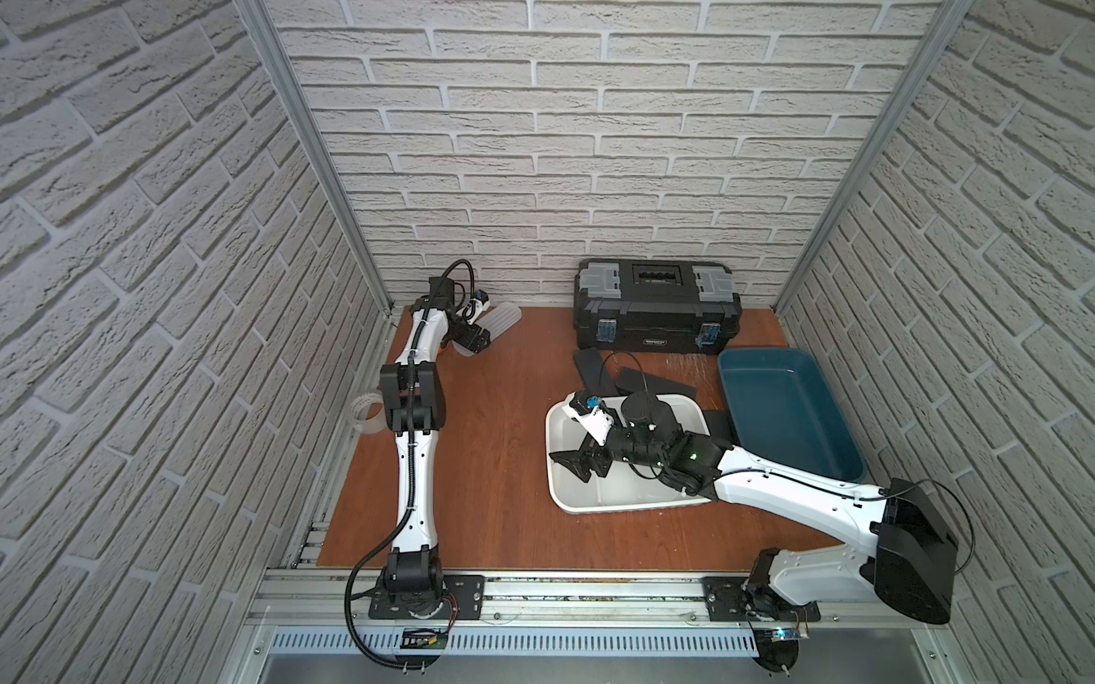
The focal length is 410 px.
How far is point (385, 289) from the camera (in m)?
1.214
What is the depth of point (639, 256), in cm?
114.9
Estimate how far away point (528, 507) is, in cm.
87.3
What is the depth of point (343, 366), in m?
1.046
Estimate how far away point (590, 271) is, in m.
1.074
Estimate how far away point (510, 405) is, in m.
1.020
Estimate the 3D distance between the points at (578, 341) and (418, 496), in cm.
57.6
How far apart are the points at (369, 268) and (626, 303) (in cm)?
70.7
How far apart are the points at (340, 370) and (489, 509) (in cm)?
52.3
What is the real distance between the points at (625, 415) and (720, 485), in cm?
15.3
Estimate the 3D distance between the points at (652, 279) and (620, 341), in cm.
18.1
